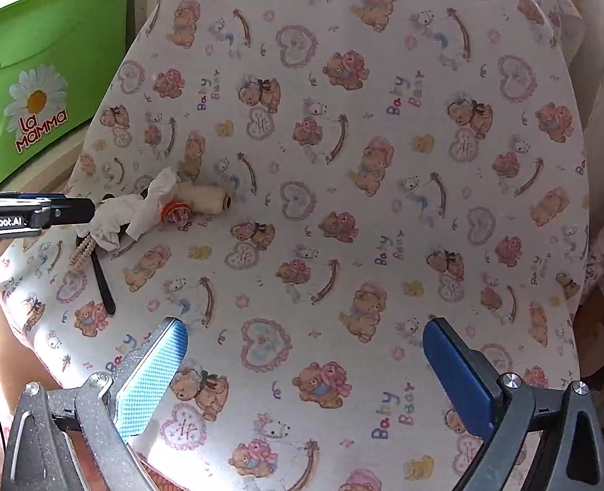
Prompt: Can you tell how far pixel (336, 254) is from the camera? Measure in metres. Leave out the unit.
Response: 0.224

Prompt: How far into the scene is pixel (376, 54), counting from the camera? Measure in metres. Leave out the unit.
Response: 0.164

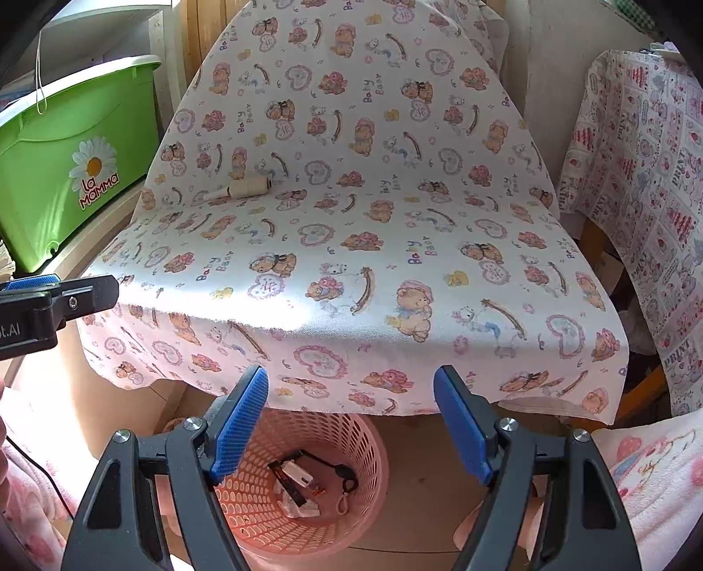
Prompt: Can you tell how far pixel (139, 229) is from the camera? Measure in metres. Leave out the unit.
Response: 0.288

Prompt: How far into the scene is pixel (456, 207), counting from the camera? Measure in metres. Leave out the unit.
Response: 0.270

